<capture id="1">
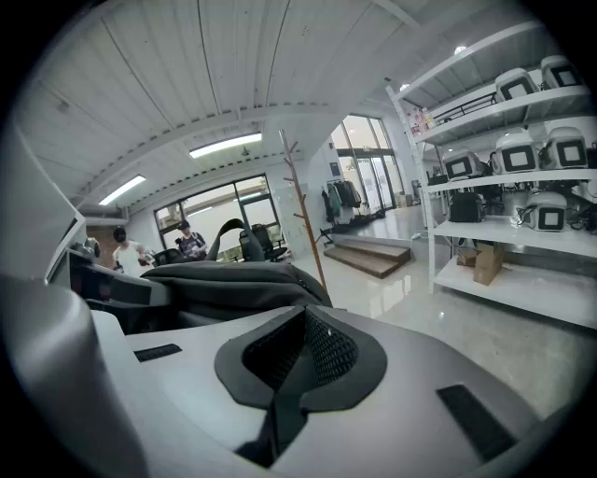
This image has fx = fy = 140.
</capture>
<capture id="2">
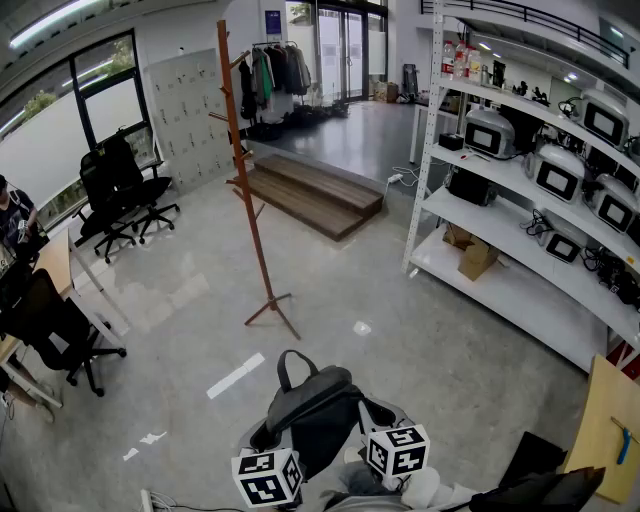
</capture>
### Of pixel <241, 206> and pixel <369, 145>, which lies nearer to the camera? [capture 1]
pixel <241, 206>

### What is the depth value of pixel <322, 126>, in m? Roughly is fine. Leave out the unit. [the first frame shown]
2.5

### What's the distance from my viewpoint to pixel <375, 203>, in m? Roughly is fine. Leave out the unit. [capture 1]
4.9

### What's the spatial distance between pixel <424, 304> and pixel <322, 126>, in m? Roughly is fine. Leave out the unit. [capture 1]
3.4

